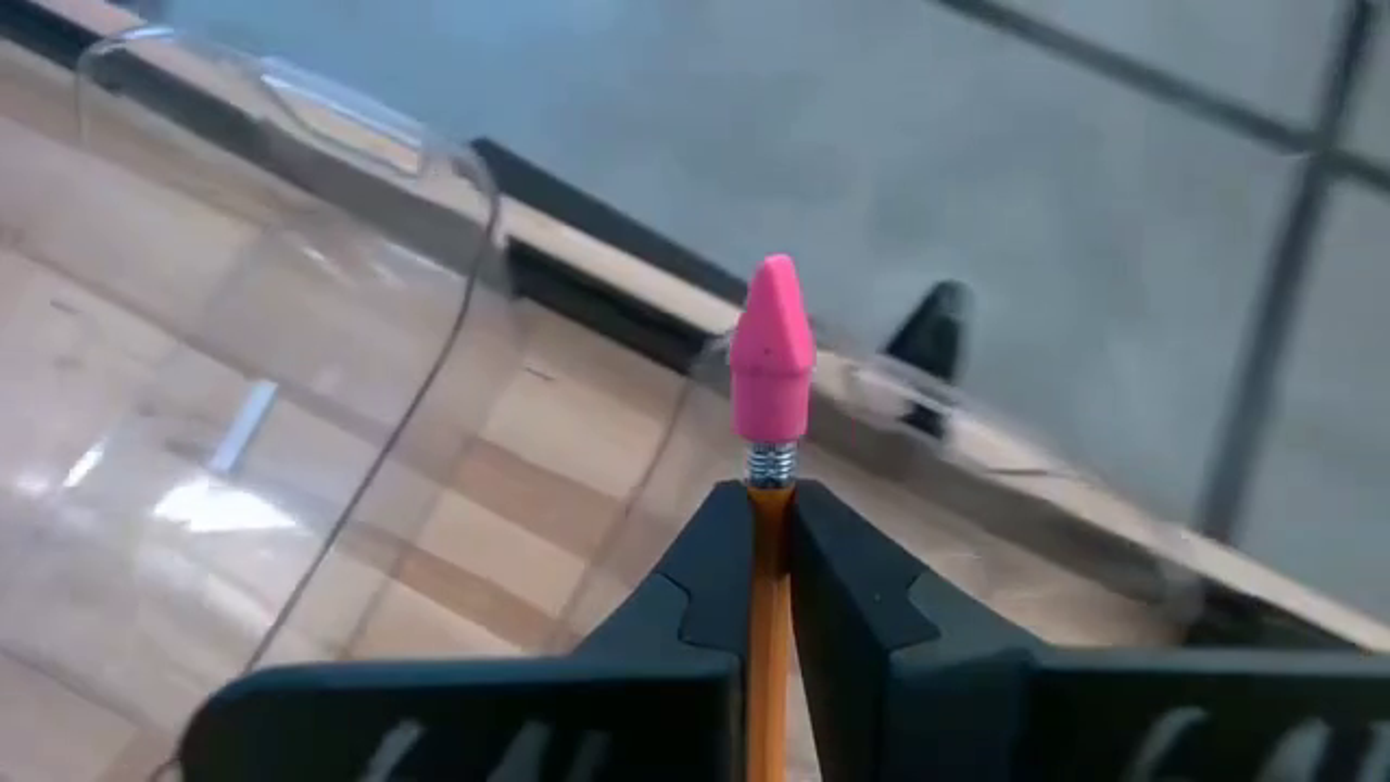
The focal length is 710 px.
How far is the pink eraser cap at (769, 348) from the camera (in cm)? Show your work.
True size ≈ 1.1 cm
Opposite edges: (733, 348), (813, 348)
Size in the image = 813 - 733 = 80 px
Depth = focal length × true size / size in the image = 710 × 1.1 / 80 = 9.8 cm
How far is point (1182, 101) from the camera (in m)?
1.365
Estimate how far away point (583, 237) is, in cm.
36.2
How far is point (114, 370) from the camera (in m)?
0.335
